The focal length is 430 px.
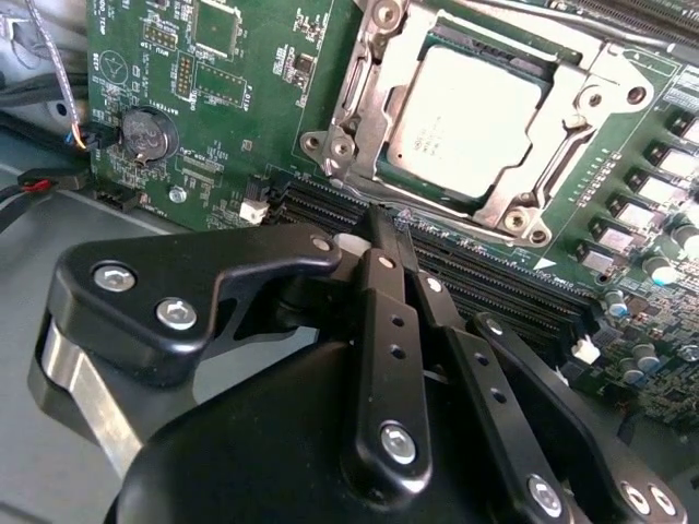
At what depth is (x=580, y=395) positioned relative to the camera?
199mm

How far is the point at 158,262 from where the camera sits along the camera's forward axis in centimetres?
8.1

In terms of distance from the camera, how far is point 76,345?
0.071 meters

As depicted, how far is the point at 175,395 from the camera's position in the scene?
7.0 centimetres

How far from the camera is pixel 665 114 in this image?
135 mm

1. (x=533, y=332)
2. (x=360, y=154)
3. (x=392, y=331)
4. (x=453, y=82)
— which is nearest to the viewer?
(x=392, y=331)

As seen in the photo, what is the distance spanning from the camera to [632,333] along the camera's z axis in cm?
17.9

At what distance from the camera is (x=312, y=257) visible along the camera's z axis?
10.5 cm

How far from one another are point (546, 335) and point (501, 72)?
0.111 m

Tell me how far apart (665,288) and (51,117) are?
27.9cm

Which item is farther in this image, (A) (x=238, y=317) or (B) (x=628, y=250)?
(B) (x=628, y=250)

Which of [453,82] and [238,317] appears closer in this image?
[238,317]

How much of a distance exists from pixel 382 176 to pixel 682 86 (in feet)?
0.319

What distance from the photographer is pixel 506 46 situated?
0.436 ft

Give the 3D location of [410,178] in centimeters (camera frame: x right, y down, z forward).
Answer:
(2.3, -3.0, 16.2)

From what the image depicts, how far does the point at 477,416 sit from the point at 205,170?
151 mm

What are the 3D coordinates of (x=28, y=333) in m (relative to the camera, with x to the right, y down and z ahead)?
(-0.105, 0.024, 0.140)

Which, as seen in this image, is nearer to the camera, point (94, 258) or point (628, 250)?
point (94, 258)

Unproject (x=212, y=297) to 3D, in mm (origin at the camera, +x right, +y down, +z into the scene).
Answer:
(-25, 7, 79)

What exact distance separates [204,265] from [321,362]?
3.0cm

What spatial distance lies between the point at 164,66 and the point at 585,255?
6.87 inches

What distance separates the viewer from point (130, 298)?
7.0 centimetres

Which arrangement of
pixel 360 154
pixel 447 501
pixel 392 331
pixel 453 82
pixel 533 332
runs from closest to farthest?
pixel 447 501
pixel 392 331
pixel 453 82
pixel 360 154
pixel 533 332
